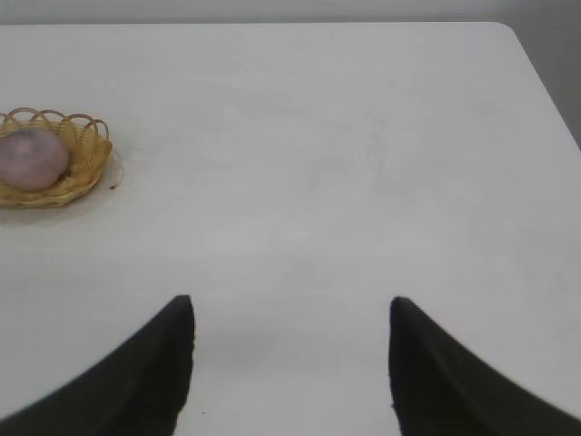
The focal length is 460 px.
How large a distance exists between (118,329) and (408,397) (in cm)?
30.4

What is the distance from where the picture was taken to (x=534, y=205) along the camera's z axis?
443 millimetres

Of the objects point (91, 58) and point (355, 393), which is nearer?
point (355, 393)

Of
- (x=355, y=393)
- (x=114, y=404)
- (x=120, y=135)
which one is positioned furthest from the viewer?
(x=120, y=135)

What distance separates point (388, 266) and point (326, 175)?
119mm

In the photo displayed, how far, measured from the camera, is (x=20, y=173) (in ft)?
1.357

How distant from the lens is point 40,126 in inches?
19.07

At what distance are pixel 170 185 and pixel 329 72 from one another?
0.839 feet

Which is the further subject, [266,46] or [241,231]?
[266,46]

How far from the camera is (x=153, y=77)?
0.575 metres

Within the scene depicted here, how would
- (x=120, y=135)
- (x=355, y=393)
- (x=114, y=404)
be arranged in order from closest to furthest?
1. (x=114, y=404)
2. (x=355, y=393)
3. (x=120, y=135)

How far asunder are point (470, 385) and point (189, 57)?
1.942 feet

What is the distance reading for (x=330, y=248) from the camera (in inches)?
16.05

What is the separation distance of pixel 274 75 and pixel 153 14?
22.7 cm

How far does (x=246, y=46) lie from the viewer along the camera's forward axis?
621mm

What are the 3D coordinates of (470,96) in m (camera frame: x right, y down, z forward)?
(0.209, -0.131, 0.553)

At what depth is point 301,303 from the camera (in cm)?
37.2

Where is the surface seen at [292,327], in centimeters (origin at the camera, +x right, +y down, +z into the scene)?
(0.0, 9.2, 35.9)

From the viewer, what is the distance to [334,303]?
37.2 cm

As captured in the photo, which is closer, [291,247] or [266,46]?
[291,247]

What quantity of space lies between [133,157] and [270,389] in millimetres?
280

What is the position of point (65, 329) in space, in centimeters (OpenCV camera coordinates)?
(-17.4, 9.3, 35.9)

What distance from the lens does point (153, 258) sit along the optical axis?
401 millimetres
